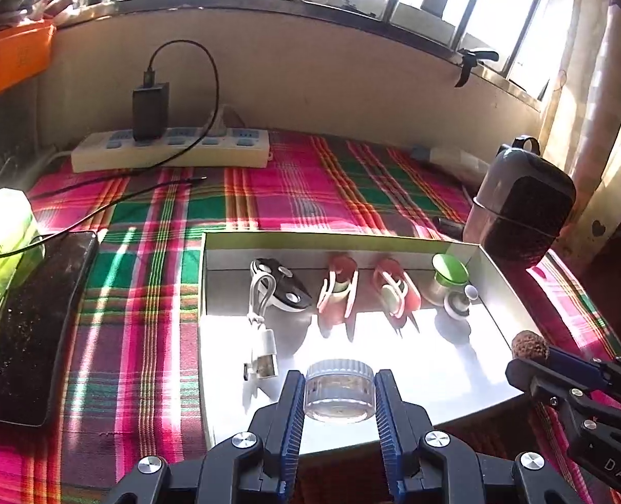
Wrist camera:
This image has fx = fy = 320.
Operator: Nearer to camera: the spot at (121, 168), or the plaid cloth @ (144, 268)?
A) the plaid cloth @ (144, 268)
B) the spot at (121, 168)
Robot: A
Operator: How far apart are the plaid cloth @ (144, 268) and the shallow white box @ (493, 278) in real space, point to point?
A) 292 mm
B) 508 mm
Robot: A
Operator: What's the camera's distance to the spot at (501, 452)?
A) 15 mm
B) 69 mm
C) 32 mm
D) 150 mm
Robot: D
